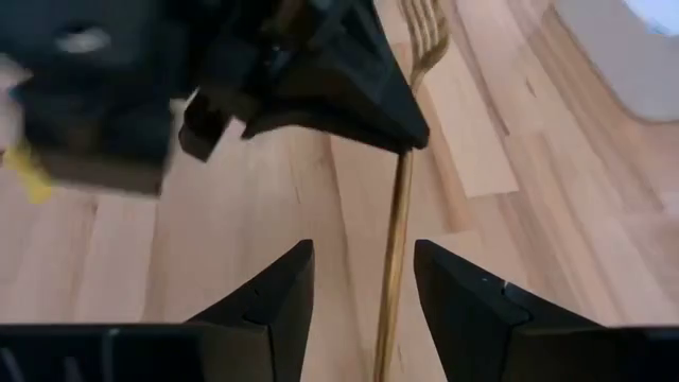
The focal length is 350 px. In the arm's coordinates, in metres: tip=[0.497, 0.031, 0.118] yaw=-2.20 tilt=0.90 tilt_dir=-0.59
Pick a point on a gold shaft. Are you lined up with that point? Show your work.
Gold shaft: pixel (404, 168)
Spot straight below the gripper: (365, 323)
Error right in the picture: about 0.018 m
Error up in the picture: about 0.049 m
Picture right, in the arm's axes = (cos(yaw), sin(yaw)) = (cos(-2.20), sin(-2.20)) = (-0.589, -0.808)
Picture up, in the arm's axes = (-sin(yaw), cos(yaw)) = (0.808, -0.589)
Move = error right * picture right + error up * picture up = 0.018 * (-0.589, -0.808) + 0.049 * (0.808, -0.589) = (0.029, -0.043) m
New position = tip + move = (0.497, 0.031) + (0.029, -0.043) = (0.526, -0.012) m
Distance to move = sqrt(0.029^2 + (-0.043)^2) = 0.052 m
Lined up (within 0.02 m)? 0.052 >= 0.02, so no
